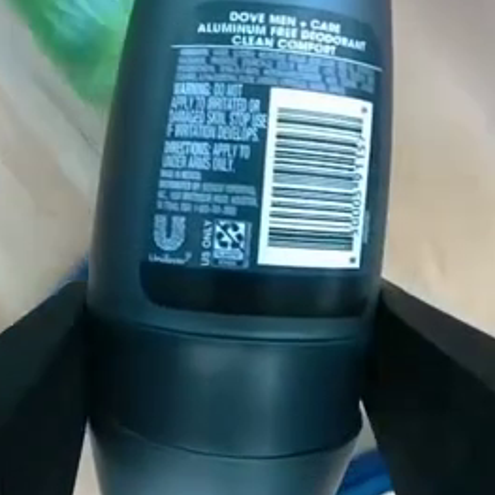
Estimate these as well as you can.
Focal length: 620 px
How wide is the label, so I know how far to open the claw in inches?
Looks like 1.1 in.

Give the depth of the label relative to the camera. In inches, please.
Somewhere near 3.1 in.

